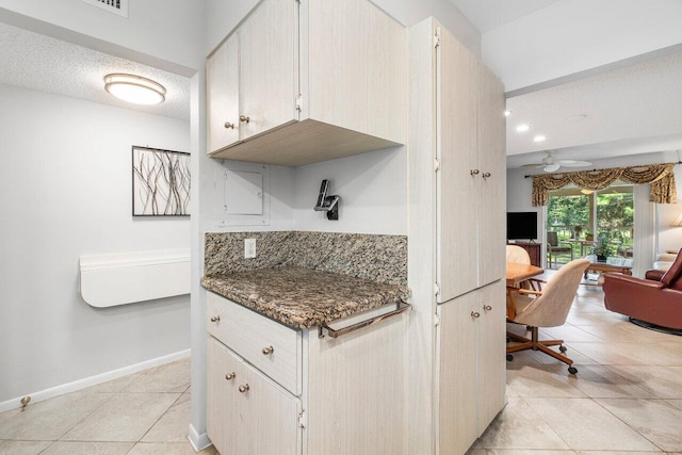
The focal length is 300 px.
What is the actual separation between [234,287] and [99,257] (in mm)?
1784

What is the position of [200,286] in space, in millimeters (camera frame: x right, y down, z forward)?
(-755, 316, 1634)

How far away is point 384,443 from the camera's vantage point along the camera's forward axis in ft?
4.09

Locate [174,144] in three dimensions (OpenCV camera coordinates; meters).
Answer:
(-1.53, -0.76, 2.78)

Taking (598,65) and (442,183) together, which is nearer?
(442,183)

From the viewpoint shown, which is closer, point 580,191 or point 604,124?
point 604,124

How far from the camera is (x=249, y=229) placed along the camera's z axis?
5.95 feet

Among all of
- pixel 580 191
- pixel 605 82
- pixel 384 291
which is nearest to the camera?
pixel 384 291

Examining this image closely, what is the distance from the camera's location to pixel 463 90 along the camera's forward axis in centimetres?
147

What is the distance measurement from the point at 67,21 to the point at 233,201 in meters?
1.00

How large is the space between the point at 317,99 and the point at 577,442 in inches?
91.5

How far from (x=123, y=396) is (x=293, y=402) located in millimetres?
2009

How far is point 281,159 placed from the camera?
1.74 metres

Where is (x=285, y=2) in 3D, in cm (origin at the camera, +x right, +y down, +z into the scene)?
(-21, -82, 111)

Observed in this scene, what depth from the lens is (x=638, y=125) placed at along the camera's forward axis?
12.1ft

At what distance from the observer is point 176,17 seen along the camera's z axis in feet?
5.15

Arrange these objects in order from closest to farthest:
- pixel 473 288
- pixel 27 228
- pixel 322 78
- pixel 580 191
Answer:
pixel 322 78
pixel 473 288
pixel 27 228
pixel 580 191

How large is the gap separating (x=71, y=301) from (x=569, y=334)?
4864mm

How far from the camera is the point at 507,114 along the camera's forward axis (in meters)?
3.32

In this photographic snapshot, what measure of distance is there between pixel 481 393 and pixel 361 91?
1.66 meters

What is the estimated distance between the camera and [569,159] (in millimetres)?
6082

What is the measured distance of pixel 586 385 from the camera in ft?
7.86

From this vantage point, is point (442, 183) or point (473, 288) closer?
point (442, 183)
